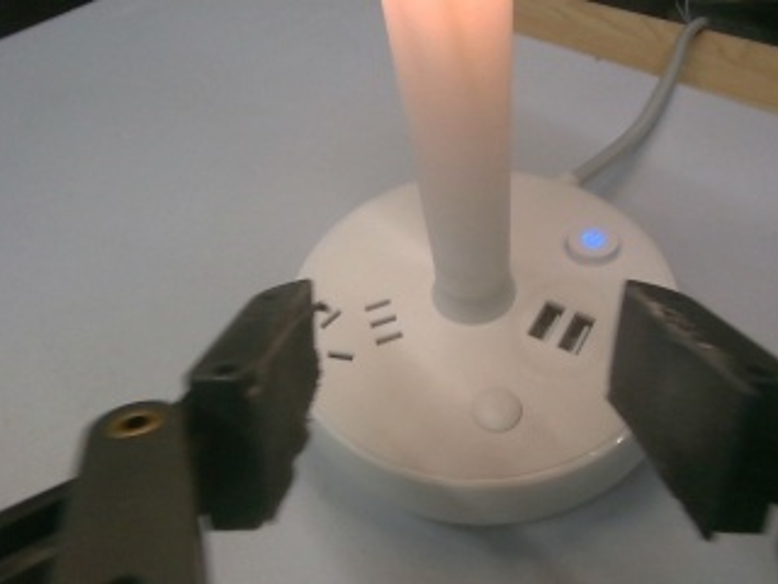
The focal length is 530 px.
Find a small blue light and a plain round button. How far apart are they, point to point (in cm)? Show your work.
Small blue light: at (594, 237), depth ≈ 16.1 cm
Plain round button: at (497, 407), depth ≈ 13.1 cm
Gap across the image ≈ 5.7 cm
Depth gap = 16.1 - 13.1 = 3.0 cm
Straight-line distance = √(gap across the image² + depth gap²) = √(5.7² + 3.0²) = 6.4 cm
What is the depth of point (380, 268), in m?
0.167
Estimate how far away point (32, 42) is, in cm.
40.4
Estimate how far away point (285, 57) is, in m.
0.336
